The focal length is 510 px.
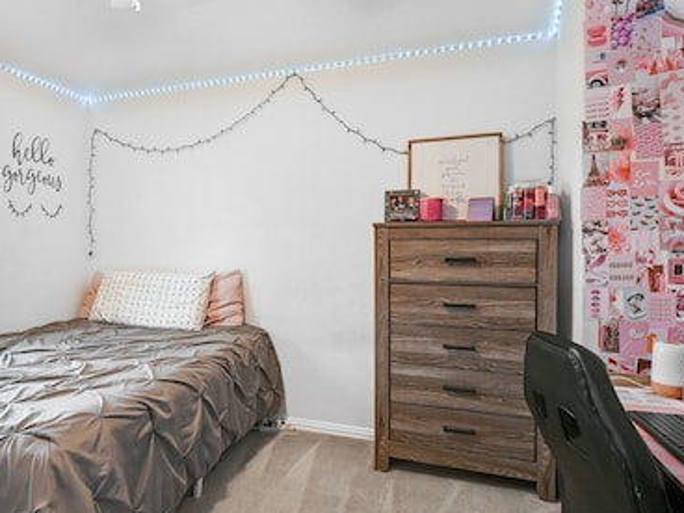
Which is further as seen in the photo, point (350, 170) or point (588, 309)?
point (350, 170)

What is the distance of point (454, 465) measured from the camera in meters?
2.58

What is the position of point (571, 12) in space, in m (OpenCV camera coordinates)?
(0.98, -1.08, 2.46)

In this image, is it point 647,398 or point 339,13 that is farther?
point 339,13

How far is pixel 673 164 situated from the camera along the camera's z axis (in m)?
2.17

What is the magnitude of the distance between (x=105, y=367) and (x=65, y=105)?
2145 mm

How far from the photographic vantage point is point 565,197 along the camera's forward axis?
2.67 meters

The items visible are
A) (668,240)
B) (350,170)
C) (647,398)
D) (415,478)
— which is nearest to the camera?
(647,398)

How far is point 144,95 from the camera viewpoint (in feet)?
11.0

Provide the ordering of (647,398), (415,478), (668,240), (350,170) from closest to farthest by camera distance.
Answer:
(647,398) < (668,240) < (415,478) < (350,170)

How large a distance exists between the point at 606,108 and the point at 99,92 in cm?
301

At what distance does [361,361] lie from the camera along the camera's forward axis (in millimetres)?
3100

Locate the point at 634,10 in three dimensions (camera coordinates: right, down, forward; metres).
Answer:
(1.09, -0.95, 2.18)

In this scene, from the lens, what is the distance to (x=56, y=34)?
2.42m

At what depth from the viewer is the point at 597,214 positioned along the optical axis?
227 cm

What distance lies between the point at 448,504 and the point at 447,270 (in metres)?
1.04

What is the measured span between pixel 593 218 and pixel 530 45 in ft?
3.82

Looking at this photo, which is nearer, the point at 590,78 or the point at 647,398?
the point at 647,398

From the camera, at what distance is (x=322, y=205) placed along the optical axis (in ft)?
10.3

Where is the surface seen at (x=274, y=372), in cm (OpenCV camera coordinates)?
(-43, 70, 306)

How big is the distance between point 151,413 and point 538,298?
5.68 ft

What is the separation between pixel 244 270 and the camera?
324 centimetres

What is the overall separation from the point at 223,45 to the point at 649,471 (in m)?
2.59
